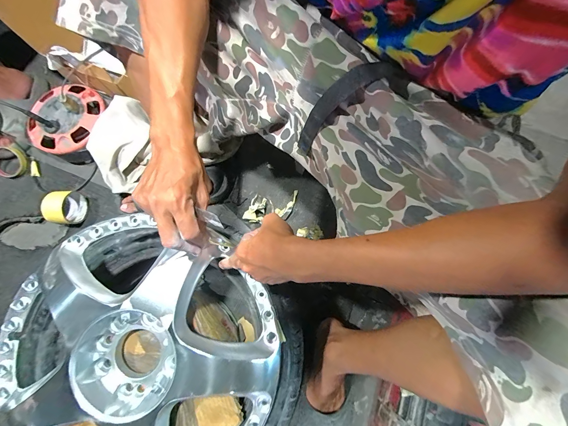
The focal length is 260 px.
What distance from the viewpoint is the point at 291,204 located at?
0.684 m

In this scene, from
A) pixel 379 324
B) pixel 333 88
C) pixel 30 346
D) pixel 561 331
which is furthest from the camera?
pixel 379 324

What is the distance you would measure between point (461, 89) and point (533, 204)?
0.117 metres

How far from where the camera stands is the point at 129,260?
0.529 meters

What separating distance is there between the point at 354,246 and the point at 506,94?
18.1 cm

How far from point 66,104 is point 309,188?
649 millimetres

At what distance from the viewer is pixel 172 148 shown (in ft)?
1.048

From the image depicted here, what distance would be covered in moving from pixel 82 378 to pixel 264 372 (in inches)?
10.55

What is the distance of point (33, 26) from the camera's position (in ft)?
2.063

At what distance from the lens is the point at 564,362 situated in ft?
0.602

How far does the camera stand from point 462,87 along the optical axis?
0.772 feet

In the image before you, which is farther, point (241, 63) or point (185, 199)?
point (241, 63)

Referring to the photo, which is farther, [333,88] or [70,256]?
[70,256]

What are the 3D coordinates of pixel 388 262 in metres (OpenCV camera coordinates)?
(0.088, 0.042, 0.223)

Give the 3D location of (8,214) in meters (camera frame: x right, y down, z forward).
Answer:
(-0.754, 0.005, 0.723)

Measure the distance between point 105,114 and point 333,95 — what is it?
0.639 metres

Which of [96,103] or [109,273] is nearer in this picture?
[109,273]

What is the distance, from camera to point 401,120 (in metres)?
0.262

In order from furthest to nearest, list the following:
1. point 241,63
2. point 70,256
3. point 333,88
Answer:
point 70,256
point 241,63
point 333,88

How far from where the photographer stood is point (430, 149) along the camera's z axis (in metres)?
0.256

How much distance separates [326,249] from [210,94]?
375 millimetres

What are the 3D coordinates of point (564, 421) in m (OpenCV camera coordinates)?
(0.195, 0.145, 0.184)

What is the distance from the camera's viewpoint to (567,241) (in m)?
0.165
